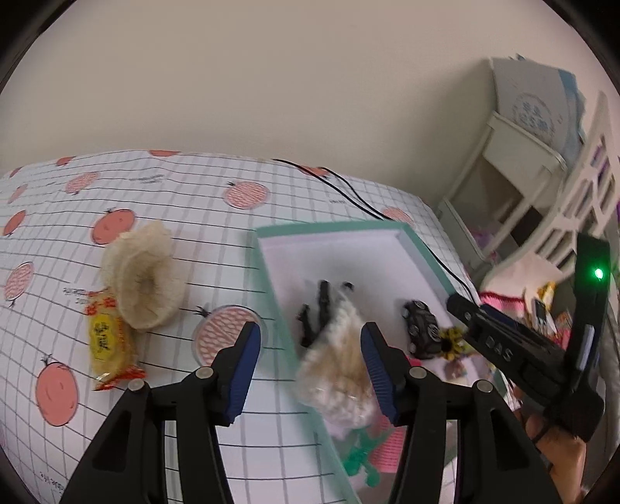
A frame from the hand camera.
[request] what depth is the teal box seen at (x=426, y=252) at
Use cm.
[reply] 30.8
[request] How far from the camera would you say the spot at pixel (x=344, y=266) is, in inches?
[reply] 11.1
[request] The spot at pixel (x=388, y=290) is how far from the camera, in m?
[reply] 0.277
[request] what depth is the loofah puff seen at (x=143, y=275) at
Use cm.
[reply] 17.6
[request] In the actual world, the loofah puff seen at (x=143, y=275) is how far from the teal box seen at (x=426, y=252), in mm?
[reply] 343
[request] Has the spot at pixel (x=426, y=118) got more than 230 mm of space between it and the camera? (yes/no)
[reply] Yes
